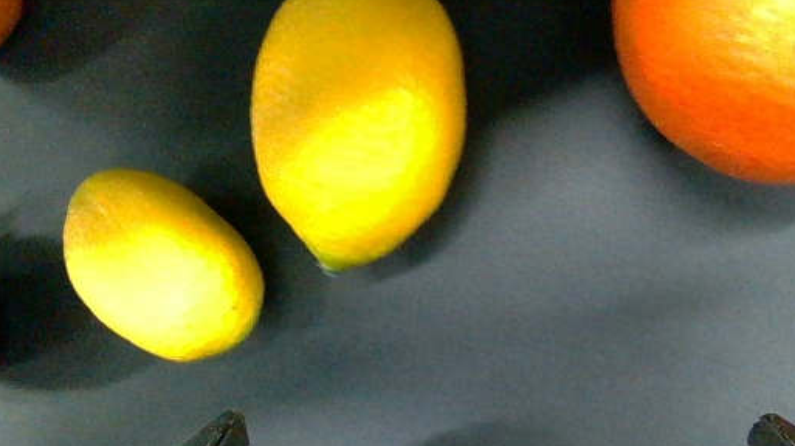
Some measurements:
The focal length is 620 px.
<question>If the camera wanted to lean toward the small yellow egg-shaped fruit near (161, 265), which way would it lean, right or left?
a: left
b: right</question>
<answer>a</answer>
<question>If this photo were cropped to just its left half, would most of the small yellow egg-shaped fruit near (161, 265) survive the crop?
a: yes
b: no</question>
<answer>a</answer>
